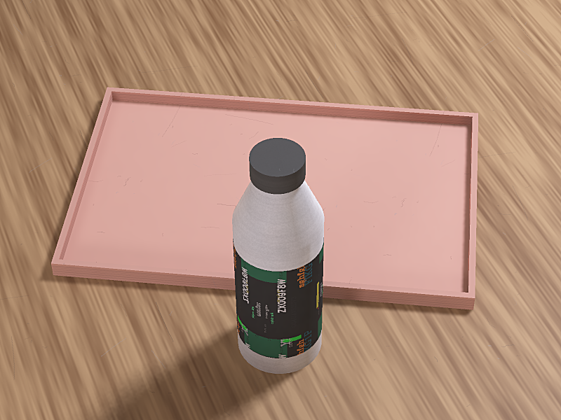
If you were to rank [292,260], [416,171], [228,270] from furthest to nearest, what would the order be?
[416,171]
[228,270]
[292,260]

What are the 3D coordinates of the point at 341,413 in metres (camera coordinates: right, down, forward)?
(0.035, 0.119, 0.775)

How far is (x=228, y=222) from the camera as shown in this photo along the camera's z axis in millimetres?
880

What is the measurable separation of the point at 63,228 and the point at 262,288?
7.20 inches

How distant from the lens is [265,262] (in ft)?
2.383

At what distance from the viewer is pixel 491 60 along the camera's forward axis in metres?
1.000

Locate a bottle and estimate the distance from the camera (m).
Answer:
(278, 261), 0.724 m

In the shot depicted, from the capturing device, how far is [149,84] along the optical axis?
3.227ft

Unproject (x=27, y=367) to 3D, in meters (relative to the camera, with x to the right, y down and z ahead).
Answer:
(-0.152, 0.095, 0.800)

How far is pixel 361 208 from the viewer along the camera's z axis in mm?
887

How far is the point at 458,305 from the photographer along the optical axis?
82.8cm

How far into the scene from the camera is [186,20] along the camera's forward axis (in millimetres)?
1037

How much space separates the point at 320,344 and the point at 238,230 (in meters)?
0.117

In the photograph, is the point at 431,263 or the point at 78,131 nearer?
the point at 431,263

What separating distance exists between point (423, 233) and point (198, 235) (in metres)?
0.148

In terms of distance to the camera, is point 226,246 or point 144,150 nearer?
point 226,246

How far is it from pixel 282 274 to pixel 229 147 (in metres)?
0.217

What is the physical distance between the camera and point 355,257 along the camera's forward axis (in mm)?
856
